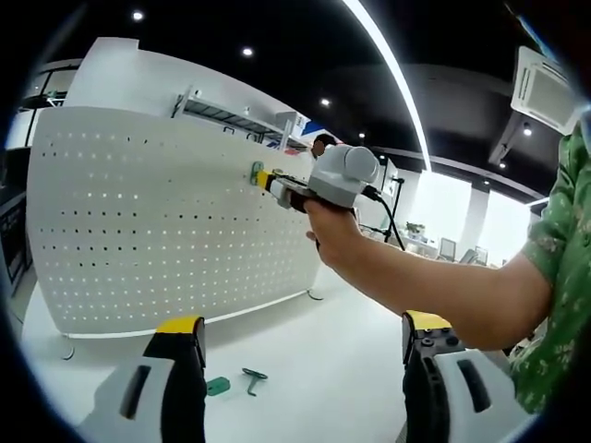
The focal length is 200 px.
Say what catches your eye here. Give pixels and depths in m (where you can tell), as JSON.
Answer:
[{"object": "green patterned sleeve", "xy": [558, 268]}, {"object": "pegboard", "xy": [138, 212], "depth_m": 0.206}, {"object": "white table", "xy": [305, 360], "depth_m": 0.318}]

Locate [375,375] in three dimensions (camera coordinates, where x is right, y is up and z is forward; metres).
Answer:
(0.152, -0.303, 0.289)

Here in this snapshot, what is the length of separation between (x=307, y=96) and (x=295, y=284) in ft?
11.681

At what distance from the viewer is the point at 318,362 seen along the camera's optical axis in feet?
1.043

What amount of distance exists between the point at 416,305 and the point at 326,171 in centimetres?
18.7

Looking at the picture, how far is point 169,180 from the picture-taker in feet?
0.754

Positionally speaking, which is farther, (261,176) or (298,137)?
(298,137)

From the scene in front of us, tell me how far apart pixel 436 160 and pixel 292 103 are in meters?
3.775

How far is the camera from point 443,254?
2902 millimetres

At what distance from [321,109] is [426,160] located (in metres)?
2.799

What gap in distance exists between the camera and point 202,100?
1.582 meters

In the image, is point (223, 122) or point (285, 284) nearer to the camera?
point (285, 284)

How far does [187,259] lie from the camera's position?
28.8cm

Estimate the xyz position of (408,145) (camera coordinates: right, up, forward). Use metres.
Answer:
(2.758, 2.062, 4.130)

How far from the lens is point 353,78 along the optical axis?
2231 mm

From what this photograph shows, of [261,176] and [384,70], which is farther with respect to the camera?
[384,70]

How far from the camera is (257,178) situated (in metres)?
0.343

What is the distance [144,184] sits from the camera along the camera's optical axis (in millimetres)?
202
